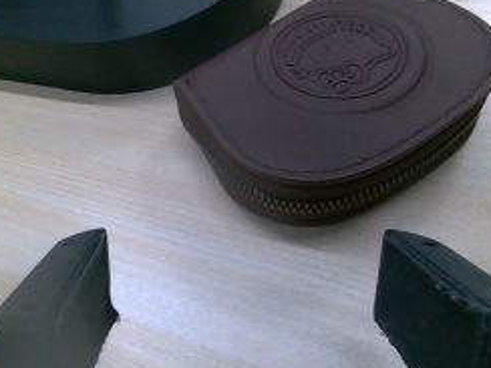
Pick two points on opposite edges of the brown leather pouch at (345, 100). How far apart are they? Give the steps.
Physical span ≈ 10.9 cm
Edges: (218, 175), (482, 21)
Span in the image = sqrt((482 - 218)^2 + (175 - 21)^2) = 306 px
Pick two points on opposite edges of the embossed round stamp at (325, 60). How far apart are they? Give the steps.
Physical span ≈ 5.7 cm
Edges: (258, 60), (423, 60)
Span in the image = 423 - 258 = 165 px
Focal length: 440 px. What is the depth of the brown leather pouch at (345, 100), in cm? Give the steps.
Distance from the camera = focal length * physical span / span in the image = 440 * 10.9 / 306 = 15.7 cm
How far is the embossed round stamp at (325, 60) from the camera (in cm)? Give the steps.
Distance from the camera = focal length * physical span / span in the image = 440 * 5.7 / 165 = 15.2 cm
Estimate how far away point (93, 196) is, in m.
0.180
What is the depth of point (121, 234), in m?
0.168
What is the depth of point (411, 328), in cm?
8.6
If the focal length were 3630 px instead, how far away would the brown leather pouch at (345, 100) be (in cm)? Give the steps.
Distance from the camera = focal length * physical span / span in the image = 3630 * 10.9 / 306 = 129.3 cm
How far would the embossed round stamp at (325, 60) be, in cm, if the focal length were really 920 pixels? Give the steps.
Distance from the camera = focal length * physical span / span in the image = 920 * 5.7 / 165 = 31.8 cm
